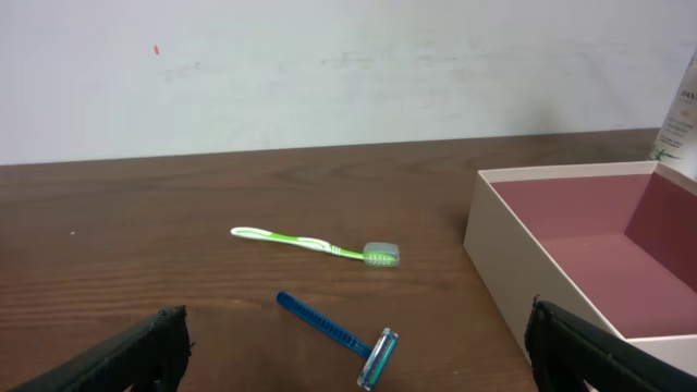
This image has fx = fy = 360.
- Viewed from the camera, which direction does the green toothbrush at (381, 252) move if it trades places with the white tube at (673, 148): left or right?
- right
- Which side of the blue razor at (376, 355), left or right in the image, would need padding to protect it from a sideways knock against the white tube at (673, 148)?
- right
